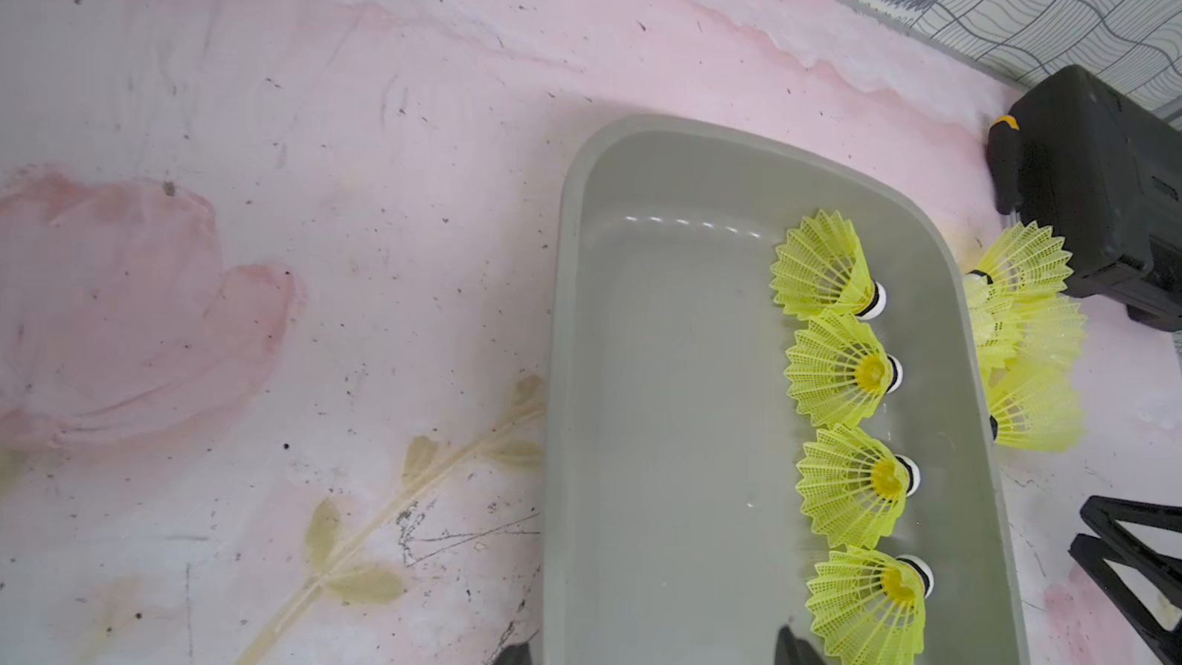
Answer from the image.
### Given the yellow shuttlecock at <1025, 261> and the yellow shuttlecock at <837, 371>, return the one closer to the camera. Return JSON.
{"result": "yellow shuttlecock at <837, 371>"}

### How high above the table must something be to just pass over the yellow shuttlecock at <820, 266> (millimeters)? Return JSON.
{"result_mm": 54}

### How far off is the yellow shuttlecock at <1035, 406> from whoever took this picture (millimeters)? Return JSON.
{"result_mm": 355}

